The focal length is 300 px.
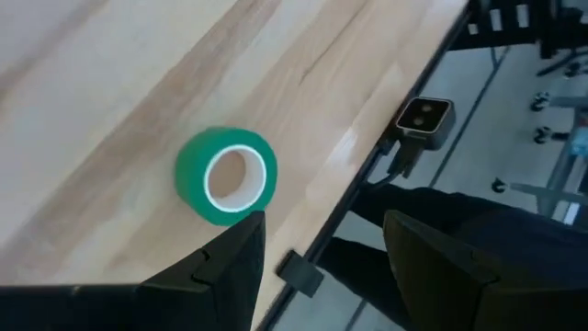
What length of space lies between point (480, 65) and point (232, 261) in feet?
8.420

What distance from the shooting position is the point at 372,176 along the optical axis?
1.011 feet

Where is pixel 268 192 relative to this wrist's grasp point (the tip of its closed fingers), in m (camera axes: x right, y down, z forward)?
(-0.028, -0.003, 0.088)

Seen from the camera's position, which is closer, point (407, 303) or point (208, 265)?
point (208, 265)

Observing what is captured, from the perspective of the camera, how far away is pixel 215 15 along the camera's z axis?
7.02 inches

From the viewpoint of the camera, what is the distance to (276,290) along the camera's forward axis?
0.830 feet

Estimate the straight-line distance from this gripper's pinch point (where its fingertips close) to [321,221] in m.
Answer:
0.166

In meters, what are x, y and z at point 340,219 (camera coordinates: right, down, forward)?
(0.043, 0.050, 0.290)

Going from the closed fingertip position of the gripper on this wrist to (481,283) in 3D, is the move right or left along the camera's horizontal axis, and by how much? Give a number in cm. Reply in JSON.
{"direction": "right", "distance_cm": 2.6}

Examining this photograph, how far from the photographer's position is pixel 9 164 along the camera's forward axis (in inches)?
5.28

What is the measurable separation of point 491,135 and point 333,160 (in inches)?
108.40

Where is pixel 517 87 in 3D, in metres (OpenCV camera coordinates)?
(1.966, -0.714, 2.614)

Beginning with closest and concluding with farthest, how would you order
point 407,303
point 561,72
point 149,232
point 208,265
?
point 208,265
point 407,303
point 149,232
point 561,72

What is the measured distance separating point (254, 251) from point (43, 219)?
12.7cm

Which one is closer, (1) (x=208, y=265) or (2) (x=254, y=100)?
(1) (x=208, y=265)

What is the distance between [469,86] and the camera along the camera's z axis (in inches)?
82.33

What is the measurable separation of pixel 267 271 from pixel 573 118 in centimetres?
427.6

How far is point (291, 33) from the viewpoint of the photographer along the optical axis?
0.214 m

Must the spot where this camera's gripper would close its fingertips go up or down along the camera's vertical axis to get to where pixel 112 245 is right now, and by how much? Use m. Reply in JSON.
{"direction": "down", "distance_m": 0.025}

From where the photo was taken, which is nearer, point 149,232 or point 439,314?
point 439,314

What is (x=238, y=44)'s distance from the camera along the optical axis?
19.1cm

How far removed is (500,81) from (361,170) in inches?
106.40

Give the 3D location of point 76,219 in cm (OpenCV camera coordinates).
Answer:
(-11.5, 2.7, 15.4)

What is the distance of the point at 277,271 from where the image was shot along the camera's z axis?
25.0 cm

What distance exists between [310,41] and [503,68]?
110.74 inches

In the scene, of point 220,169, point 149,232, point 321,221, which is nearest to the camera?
point 149,232

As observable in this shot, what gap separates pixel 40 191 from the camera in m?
0.143
